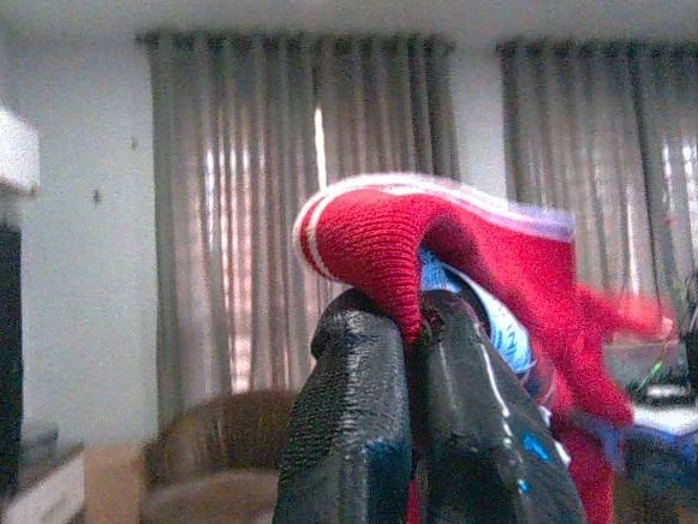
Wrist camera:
1. Find the distance between the spot at pixel (398, 301) and the camera. Give it in millimetres. A rough figure will do. Tell me briefly.
Depth: 79mm.
2. What distance is the spot at pixel (393, 292) from the camera at? Give it in millimetres. A rough figure will do. Answer in a sentence.
The depth is 79mm.
3. Tell me how much more distant the spot at pixel (467, 299) is than the spot at pixel (397, 296). Give it in millimetres. A rough figure will do. Tell me briefly.
About 34mm.
4. How far are the spot at pixel (570, 370) and the spot at pixel (397, 296) from each other? Give it in millimetres. A rough figure will do. Tell me briefly.
~96mm
5. What's the camera's distance to the spot at pixel (560, 345)? Give it in millimetres. A rough figure will do. Tell me briefly.
Estimated at 147mm.
6. 100mm — is the spot at pixel (356, 334) closer than that to the camera?
yes
7. Camera distance of the spot at pixel (570, 370)? Give it in millimetres. A rough figure will do. Answer in a sentence.
I'd say 148mm.
